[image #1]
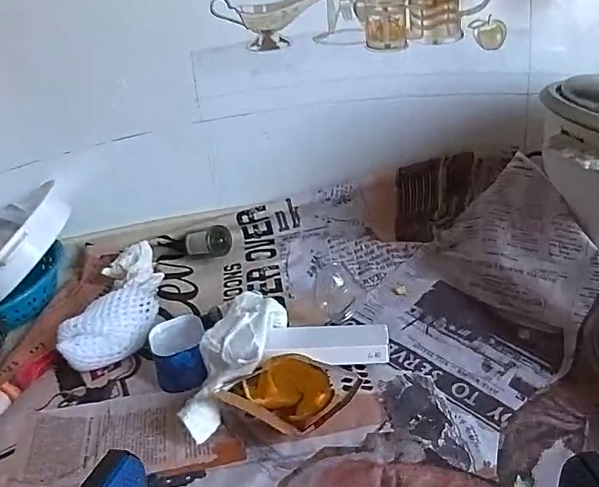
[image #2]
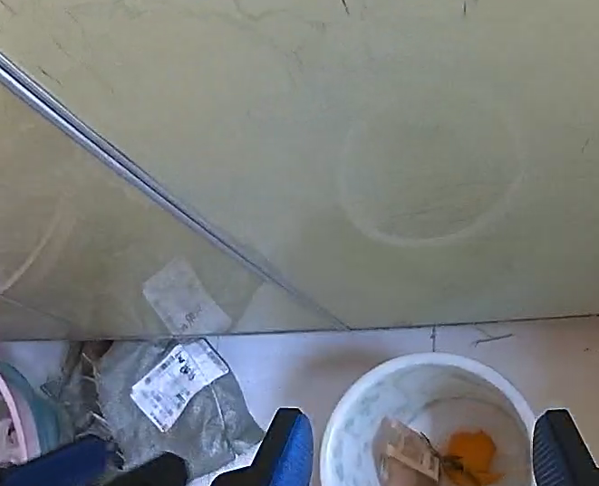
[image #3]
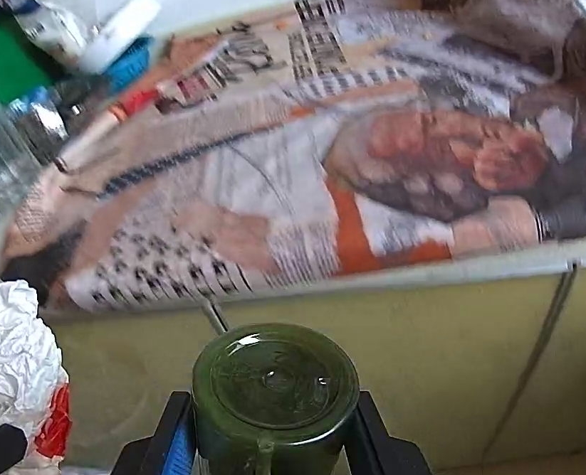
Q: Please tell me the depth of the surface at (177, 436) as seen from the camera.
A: 9.0 cm.
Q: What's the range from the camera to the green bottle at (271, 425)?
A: 9.7 cm.
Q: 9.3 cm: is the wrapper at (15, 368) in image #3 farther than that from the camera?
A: Yes.
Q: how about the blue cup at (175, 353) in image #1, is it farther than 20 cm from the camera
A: Yes.
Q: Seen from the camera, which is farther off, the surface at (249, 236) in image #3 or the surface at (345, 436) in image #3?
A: The surface at (249, 236) in image #3.
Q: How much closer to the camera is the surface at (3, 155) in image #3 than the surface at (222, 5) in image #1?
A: 9.8 cm.
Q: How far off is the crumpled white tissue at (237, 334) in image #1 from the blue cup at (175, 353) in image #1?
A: 5.9 cm.
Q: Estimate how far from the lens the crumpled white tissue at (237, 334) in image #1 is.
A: 40.8 cm.
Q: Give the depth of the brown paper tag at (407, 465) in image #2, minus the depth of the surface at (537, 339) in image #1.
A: 8.0 cm.
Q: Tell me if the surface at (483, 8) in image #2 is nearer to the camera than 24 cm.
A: Yes.
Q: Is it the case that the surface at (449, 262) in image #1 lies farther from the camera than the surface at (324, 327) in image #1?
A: Yes.
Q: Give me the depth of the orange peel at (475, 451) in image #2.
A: 48.0 cm.
